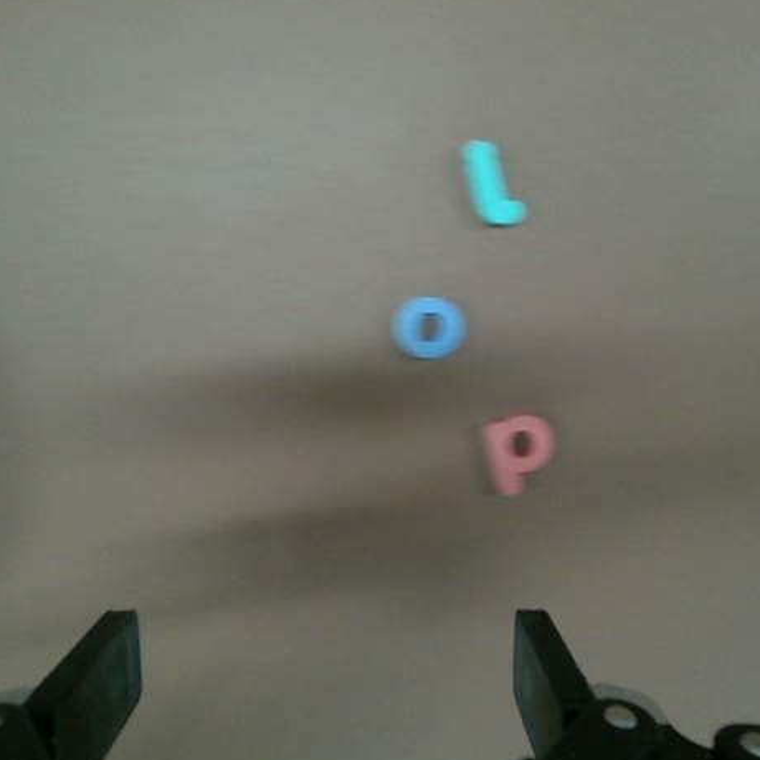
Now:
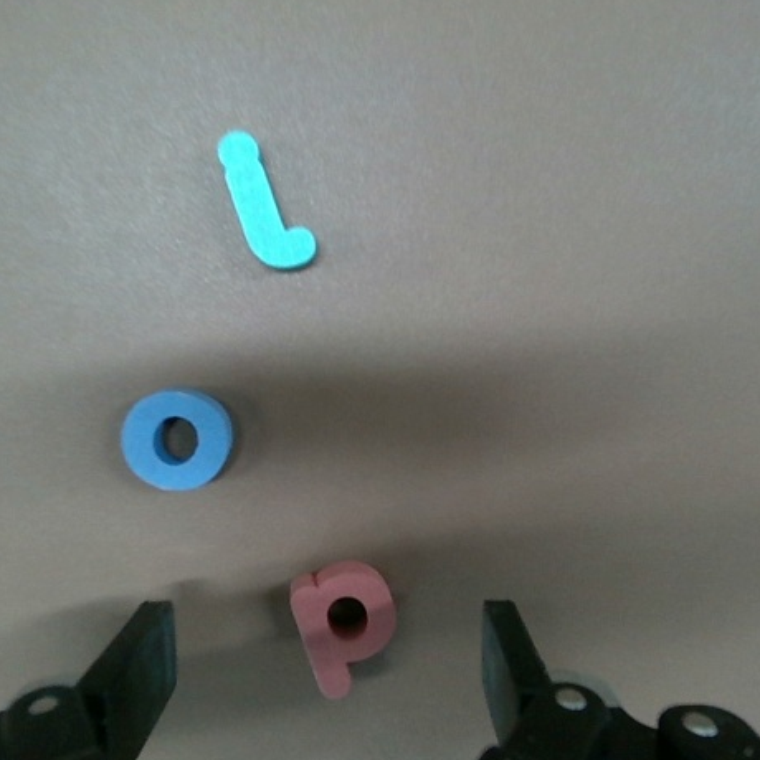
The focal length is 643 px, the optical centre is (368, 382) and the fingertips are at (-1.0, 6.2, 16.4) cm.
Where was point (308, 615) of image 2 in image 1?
[493, 439]
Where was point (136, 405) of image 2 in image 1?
[403, 303]
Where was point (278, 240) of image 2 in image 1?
[499, 207]
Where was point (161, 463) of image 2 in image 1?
[416, 340]
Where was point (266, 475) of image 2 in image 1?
[478, 353]
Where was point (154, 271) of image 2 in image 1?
[415, 222]
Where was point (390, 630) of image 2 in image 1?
[551, 454]
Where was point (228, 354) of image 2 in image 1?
[462, 275]
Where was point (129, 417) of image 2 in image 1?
[398, 310]
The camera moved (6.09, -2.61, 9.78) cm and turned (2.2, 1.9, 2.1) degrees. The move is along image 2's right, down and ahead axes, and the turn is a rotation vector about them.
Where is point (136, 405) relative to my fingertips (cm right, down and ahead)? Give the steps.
Match in image 1: (403, 303)
Lens distortion: small
With the camera's turn undone = (403, 303) rotated by (-2.2, -1.9, -2.1) degrees = (379, 327)
Parallax in x = 379 - 136 = 243 px
Pixels from centre = 379 - 368 = 11 px
Depth = (focal length * move right - pixels from centre * move ahead) / parallax = (643 * 6.09 - 11 * 9.78) / 243 = (3915.87 - 107.58) / 243 = 3808.29 / 243 = 15.7 cm
Right of the camera = (x - centre x) * depth / focal length = (136 - 368) * 15.7 / 643 = -5.7 cm
Down from the camera = (y - centre y) * depth / focal length = (405 - 382) * 15.7 / 643 = 0.6 cm
Offset = (right, down, depth) - fingertips = (-5.7, 0.6, 15.7) - (-1.0, 6.2, 16.4) = (-4.7, -5.6, -0.7) cm
Would closing now pinch that exact spot? no
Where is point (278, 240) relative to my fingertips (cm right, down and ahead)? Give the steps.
Match in image 1: (499, 207)
Lens distortion: small
With the camera's turn undone = (499, 207) rotated by (-2.2, -1.9, -2.1) degrees = (470, 230)
Parallax in x = 470 - 278 = 192 px
Pixels from centre = 470 - 368 = 102 px
Depth = (focal length * move right - pixels from centre * move ahead) / parallax = (643 * 6.09 - 102 * 9.78) / 192 = (3915.87 - 997.56) / 192 = 2918.31 / 192 = 15.2 cm
Right of the camera = (x - centre x) * depth / focal length = (278 - 368) * 15.2 / 643 = -2.1 cm
Down from the camera = (y - centre y) * depth / focal length = (240 - 382) * 15.2 / 643 = -3.4 cm
Offset = (right, down, depth) - fingertips = (-2.1, -3.4, 15.2) - (-1.0, 6.2, 16.4) = (-1.1, -9.6, -1.2) cm
Would closing now pinch that exact spot? no
